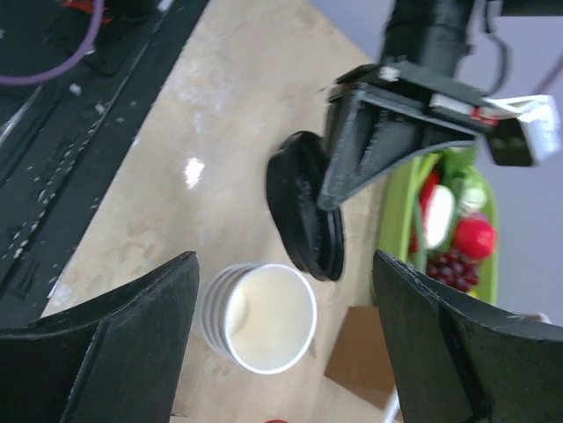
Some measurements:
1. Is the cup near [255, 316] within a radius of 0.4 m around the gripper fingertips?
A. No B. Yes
B
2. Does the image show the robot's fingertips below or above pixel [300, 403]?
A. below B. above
B
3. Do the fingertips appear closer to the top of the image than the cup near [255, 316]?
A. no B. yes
B
